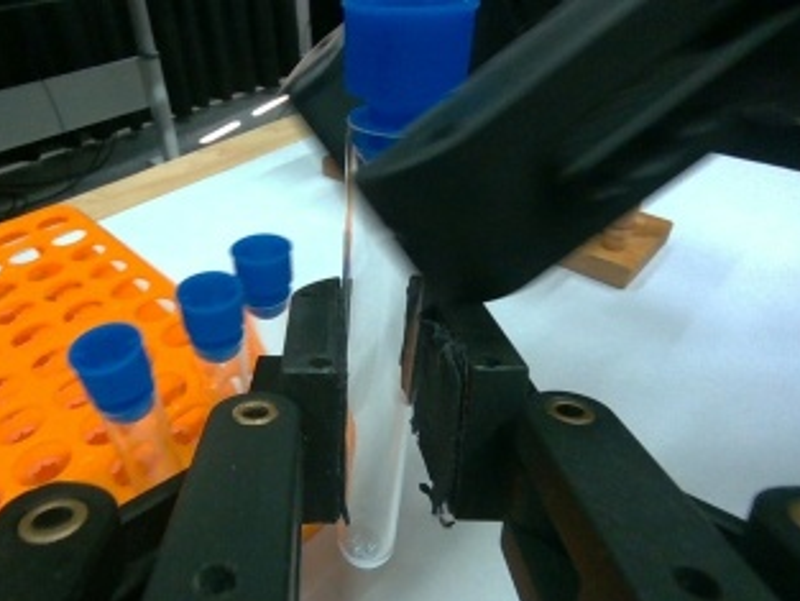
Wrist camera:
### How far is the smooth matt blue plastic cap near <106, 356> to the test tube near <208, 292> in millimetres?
28

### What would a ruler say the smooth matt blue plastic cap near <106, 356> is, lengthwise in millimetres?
22

